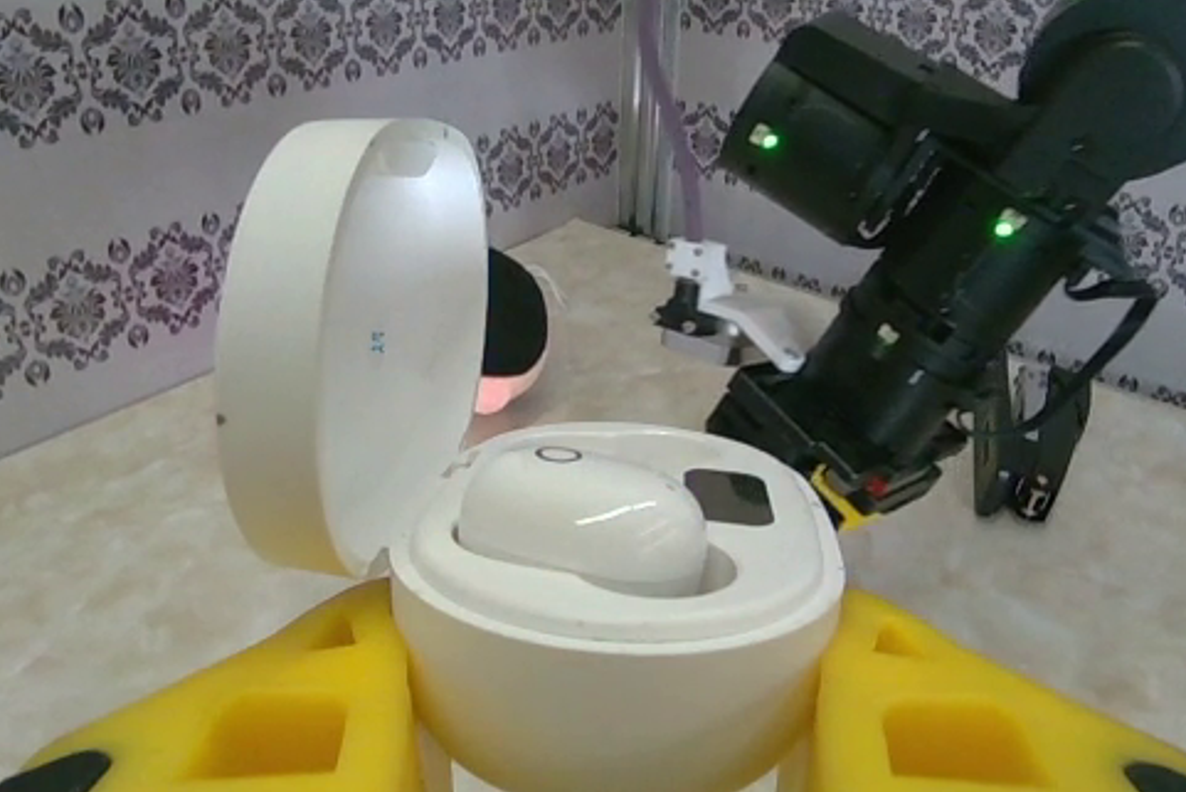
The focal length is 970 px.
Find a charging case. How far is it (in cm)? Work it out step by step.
Pixel: (597, 699)
Edges: (240, 228), (773, 766)
Apparent span = √((773 − 240)² + (766 − 228)²) = 757 px
Actual span ≈ 5.7 cm
Distance = focal length × actual span / apparent span = 970 × 5.7 / 757 = 7.3 cm
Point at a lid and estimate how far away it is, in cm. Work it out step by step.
Pixel: (351, 331)
Edges: (334, 570), (364, 122)
Apparent span = √((364 − 334)² + (570 − 122)²) = 449 px
Actual span ≈ 3.6 cm
Distance = focal length × actual span / apparent span = 970 × 3.6 / 449 = 7.8 cm
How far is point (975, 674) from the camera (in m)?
0.07
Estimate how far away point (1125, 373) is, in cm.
71.7
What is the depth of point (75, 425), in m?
0.57
